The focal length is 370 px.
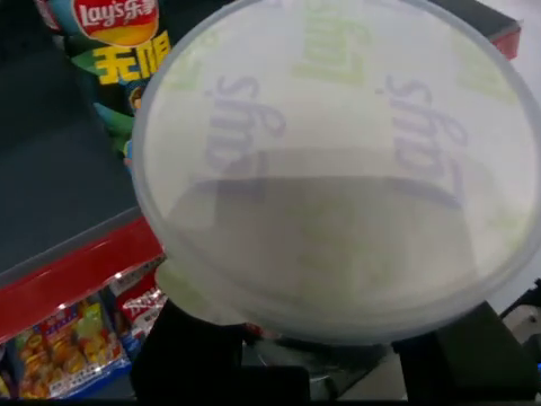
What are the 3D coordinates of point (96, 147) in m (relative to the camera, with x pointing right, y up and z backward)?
(-0.162, 0.052, -0.352)

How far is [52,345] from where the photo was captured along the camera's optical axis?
613 millimetres

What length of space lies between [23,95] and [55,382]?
43.9 cm

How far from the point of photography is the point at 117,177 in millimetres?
328

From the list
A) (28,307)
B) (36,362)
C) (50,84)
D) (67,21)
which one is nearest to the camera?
(67,21)

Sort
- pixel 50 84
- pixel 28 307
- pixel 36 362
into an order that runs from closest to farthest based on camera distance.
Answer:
pixel 28 307
pixel 50 84
pixel 36 362

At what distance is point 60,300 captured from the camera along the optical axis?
29.2 centimetres

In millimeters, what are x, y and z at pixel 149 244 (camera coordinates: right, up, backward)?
(-101, -35, -313)

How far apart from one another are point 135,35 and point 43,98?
0.827ft

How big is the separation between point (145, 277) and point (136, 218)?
0.41m

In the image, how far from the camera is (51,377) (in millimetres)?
587

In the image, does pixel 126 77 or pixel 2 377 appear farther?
pixel 2 377

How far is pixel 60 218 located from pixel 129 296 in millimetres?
393

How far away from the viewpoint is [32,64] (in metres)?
0.44

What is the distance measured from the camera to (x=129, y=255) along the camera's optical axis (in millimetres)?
308

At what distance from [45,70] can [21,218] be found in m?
0.21

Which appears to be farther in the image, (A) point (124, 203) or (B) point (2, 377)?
(B) point (2, 377)

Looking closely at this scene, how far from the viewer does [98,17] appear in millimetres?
196

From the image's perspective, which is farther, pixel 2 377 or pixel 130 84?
pixel 2 377

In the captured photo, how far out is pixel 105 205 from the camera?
309 millimetres

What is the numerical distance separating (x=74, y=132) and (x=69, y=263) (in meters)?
0.14

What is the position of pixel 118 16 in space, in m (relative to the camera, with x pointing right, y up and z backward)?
(-0.079, 0.098, -0.198)

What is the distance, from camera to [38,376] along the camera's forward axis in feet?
1.93
